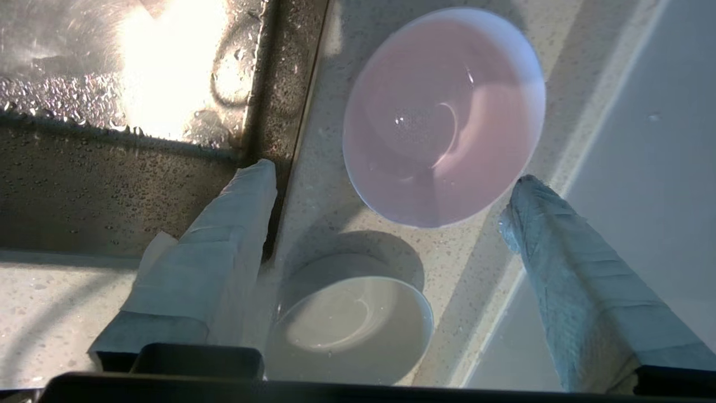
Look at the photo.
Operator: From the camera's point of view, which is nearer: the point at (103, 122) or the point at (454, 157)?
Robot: The point at (454, 157).
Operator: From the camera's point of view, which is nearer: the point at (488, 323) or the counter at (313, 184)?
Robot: The counter at (313, 184).
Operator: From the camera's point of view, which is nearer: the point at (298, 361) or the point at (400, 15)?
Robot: The point at (400, 15).
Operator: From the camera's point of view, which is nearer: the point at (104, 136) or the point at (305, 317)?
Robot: The point at (305, 317).
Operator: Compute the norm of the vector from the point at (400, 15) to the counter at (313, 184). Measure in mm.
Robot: 121 millimetres.
